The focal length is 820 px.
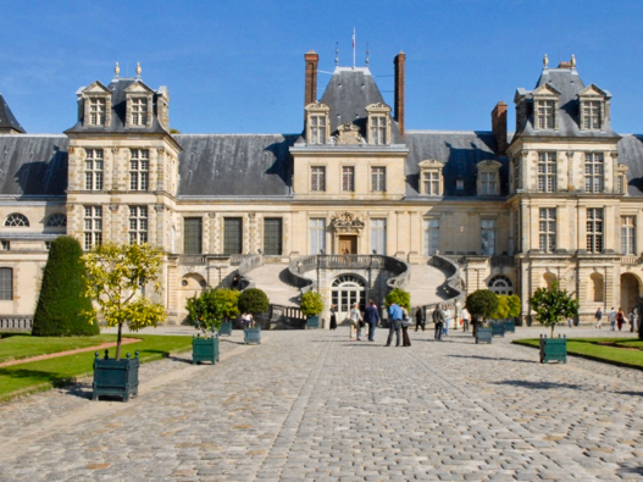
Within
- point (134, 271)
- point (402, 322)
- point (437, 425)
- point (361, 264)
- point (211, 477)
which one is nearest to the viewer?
point (211, 477)

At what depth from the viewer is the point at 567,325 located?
43665 millimetres

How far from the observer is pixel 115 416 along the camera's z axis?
12144 millimetres

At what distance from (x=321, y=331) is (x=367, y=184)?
14225 mm

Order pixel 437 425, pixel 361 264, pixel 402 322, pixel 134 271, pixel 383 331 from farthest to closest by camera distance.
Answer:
pixel 361 264 → pixel 383 331 → pixel 402 322 → pixel 134 271 → pixel 437 425

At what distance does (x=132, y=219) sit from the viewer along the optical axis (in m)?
45.9

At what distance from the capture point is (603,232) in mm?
45848

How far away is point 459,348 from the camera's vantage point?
85.6 feet

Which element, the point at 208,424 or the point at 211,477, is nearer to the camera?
the point at 211,477

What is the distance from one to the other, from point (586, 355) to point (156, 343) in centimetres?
1301

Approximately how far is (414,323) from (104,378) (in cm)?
2694

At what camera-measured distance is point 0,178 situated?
4971 centimetres

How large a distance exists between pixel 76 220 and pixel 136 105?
23.5 ft

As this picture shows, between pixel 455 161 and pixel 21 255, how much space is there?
2605cm

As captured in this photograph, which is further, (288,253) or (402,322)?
(288,253)

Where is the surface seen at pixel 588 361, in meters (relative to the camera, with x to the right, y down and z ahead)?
(7.01, 3.17, 21.35)

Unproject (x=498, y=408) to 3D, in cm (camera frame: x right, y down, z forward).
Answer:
(267, 253, 1235)

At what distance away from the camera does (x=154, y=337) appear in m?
29.7

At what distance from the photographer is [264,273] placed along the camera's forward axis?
149 feet

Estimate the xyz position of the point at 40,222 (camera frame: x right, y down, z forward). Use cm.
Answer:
(-1628, -106, 4842)

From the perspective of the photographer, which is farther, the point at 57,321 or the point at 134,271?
the point at 57,321

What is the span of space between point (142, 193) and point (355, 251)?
1286cm

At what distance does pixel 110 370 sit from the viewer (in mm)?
13938
